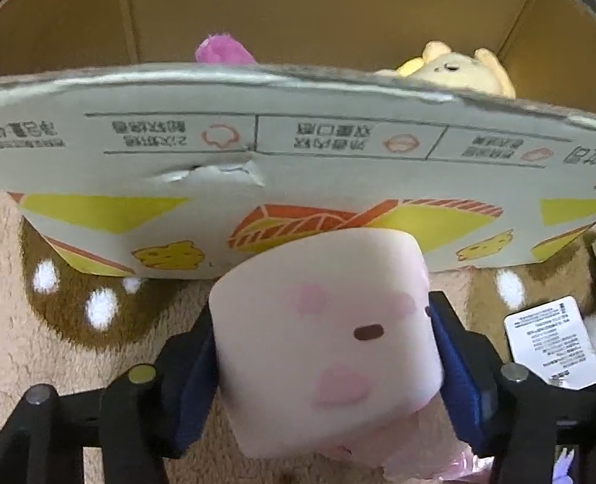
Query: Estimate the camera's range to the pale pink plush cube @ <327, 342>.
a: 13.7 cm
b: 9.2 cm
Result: b
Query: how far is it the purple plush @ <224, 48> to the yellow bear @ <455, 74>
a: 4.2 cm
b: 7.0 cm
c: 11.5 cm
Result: c
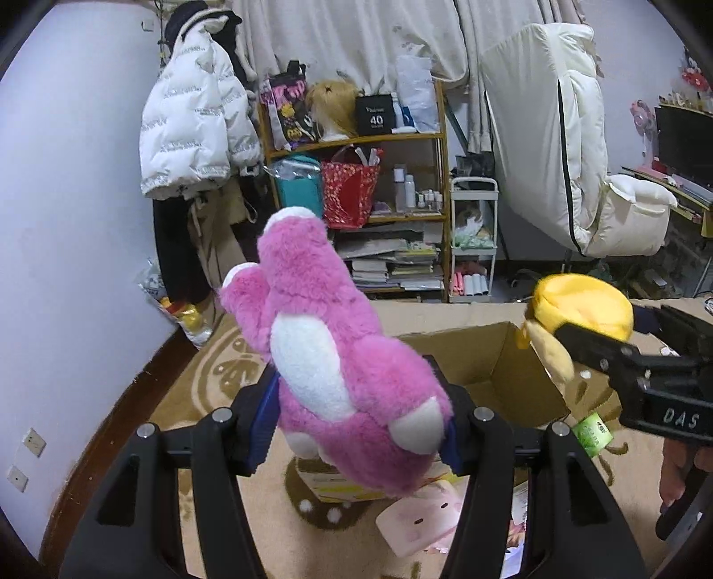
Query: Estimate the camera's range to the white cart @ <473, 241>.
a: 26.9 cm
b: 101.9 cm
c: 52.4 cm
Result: b
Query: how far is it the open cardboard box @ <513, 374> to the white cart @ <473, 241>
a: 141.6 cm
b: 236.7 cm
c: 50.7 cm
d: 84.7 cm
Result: d
